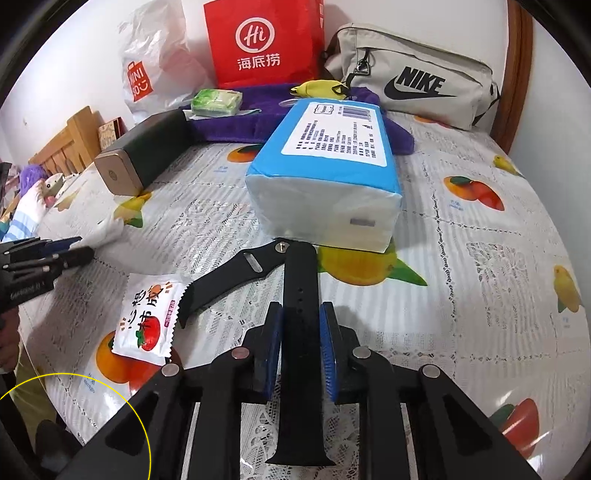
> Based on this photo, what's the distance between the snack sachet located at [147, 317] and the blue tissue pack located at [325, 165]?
Measured in 3D, the distance from the snack sachet located at [147, 317] to the blue tissue pack located at [325, 165] is 14.3 cm.
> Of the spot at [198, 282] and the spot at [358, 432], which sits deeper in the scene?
Comparing how far the spot at [198, 282] and the spot at [358, 432] are from the camera, the farther is the spot at [198, 282].
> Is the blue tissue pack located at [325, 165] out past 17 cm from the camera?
No
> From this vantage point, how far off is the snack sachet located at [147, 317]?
From the viewpoint of this photo, the snack sachet located at [147, 317] is 11.8 cm away.
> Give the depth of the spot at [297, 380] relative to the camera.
Seen from the camera, the spot at [297, 380] lies at a depth of 9.4 cm.
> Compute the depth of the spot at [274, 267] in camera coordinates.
The camera depth at the spot at [274, 267] is 14.7 cm.
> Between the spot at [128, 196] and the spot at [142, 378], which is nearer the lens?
Looking at the spot at [142, 378] and the spot at [128, 196], what sits nearer the lens is the spot at [142, 378].
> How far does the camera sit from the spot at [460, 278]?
The spot at [460, 278] appears at a camera distance of 12.9 cm.
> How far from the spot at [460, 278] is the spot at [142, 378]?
In the real scene, the spot at [142, 378] and the spot at [460, 278] are separated by 22.1 cm, point to point.
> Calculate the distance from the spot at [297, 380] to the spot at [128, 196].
Measured point to point, the spot at [297, 380] and the spot at [128, 196] are 28.0 cm apart.
